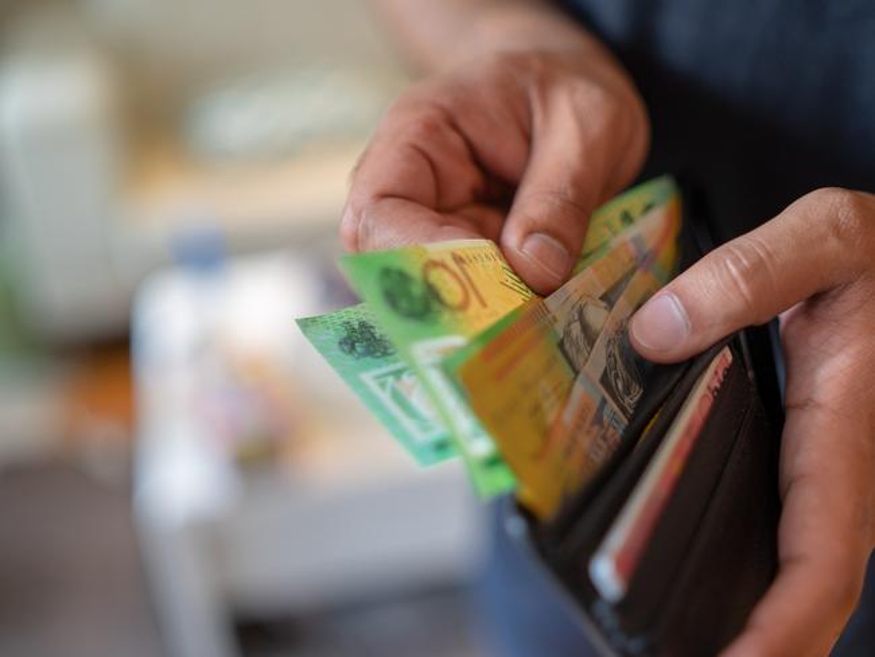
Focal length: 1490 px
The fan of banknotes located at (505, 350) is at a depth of 414 millimetres.
